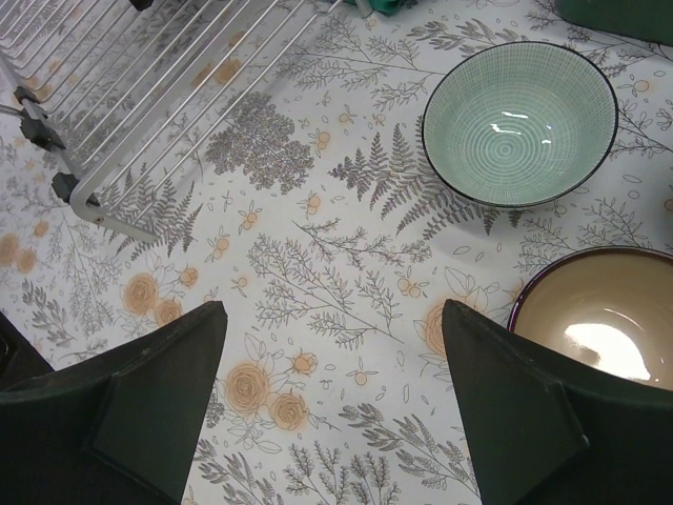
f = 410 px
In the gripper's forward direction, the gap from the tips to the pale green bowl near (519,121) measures 17.8 cm.
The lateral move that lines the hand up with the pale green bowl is 12.9 cm right.
